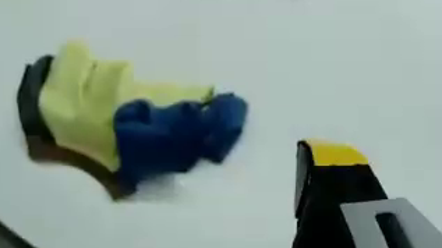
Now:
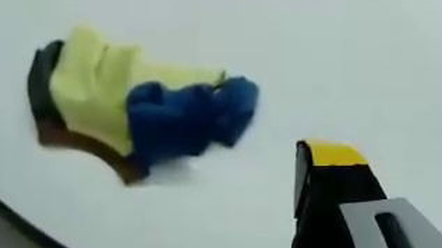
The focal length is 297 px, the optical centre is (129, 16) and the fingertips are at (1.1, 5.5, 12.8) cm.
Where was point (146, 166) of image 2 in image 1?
[134, 183]
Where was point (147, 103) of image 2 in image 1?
[134, 122]
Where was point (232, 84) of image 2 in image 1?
[220, 101]
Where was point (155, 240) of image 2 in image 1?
out of view
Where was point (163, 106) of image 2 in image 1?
[150, 125]
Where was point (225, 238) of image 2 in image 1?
out of view
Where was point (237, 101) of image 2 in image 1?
[225, 118]
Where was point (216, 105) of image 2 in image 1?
[204, 123]
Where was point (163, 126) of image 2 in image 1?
[150, 144]
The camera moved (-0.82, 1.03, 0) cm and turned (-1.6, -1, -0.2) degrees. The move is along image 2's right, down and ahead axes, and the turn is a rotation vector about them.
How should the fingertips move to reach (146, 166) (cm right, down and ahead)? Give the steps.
Same point in image 1: (134, 183)
Lens distortion: too large to triangulate
Estimated depth ≈ 28.0 cm
Right of the camera ≈ 1.9 cm
Down from the camera ≈ 15.7 cm
From the fingertips = (right, down, depth) - fingertips = (1.9, 15.7, 28.0) - (1.1, 5.5, 12.8) = (0.8, 10.2, 15.2) cm
Between the fingers? no
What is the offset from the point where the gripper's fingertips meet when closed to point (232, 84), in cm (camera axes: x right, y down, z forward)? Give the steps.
Same point in image 1: (220, 101)
Lens distortion: small
Without the rotation = (220, 101) rotated by (1.6, 1, 0.2) degrees = (225, 93)
Shift in y = 93 - 84 = 9 px, too small to triangulate
Estimated depth ≈ 33.0 cm
Right of the camera ≈ 12.2 cm
Down from the camera ≈ 8.1 cm
From the fingertips = (right, down, depth) - fingertips = (12.2, 8.1, 33.0) - (1.1, 5.5, 12.8) = (11.1, 2.6, 20.2) cm
Between the fingers? no
